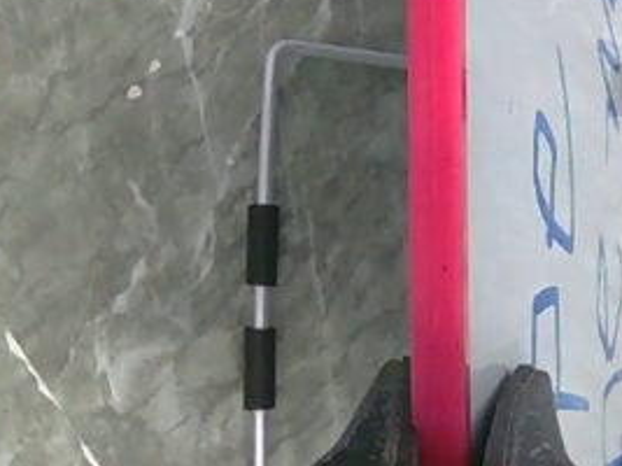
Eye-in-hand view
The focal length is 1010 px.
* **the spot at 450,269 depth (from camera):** 11.4 cm
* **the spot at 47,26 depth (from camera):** 32.5 cm
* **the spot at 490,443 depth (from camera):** 10.8 cm
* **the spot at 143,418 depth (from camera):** 32.8 cm
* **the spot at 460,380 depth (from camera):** 11.3 cm
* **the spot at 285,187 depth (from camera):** 34.5 cm
